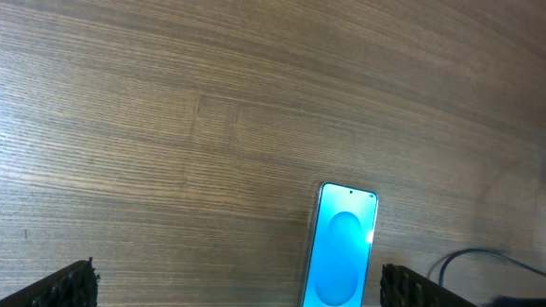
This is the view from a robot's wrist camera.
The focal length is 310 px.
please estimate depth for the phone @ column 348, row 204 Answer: 31.1cm
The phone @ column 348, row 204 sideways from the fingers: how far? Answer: right: 10.6cm
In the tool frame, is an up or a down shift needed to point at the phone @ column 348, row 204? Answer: down
